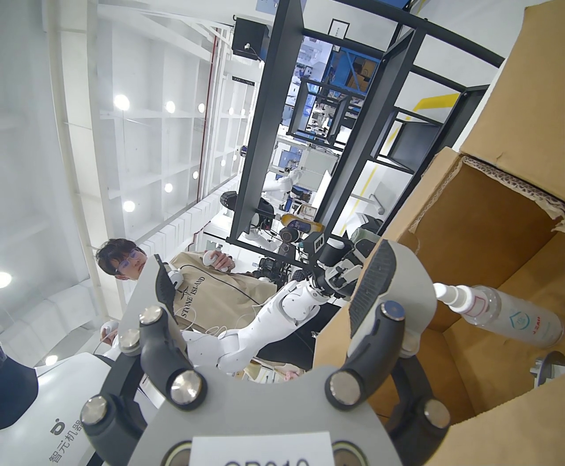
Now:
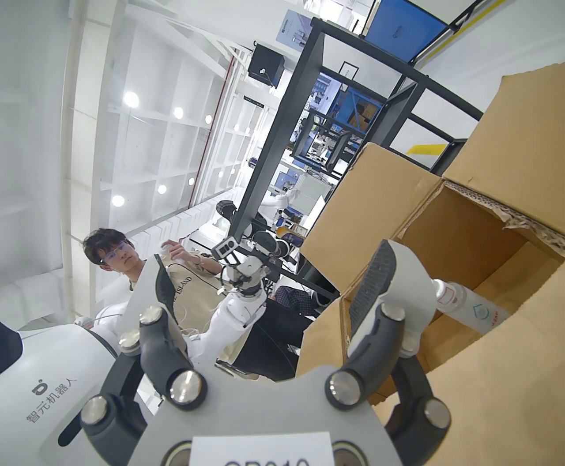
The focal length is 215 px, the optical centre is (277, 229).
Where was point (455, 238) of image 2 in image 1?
[481, 225]
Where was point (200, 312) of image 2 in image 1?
[217, 310]
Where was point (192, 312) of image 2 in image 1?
[209, 311]
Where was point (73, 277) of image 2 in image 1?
[101, 285]
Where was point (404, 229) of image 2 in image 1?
[417, 220]
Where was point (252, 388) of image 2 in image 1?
on the gripper
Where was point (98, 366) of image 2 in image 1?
hidden
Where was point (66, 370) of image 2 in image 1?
[81, 403]
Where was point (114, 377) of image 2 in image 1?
on the gripper
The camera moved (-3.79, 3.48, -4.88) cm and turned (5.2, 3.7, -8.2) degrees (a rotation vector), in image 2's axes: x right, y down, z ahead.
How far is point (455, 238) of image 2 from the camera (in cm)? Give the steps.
Match in image 1: (481, 225)
Lens distortion: too large to triangulate
Estimated depth ~ 28.5 cm
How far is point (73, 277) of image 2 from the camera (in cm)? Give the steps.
Match in image 1: (101, 285)
Lens distortion: too large to triangulate
Estimated depth ~ 391.8 cm
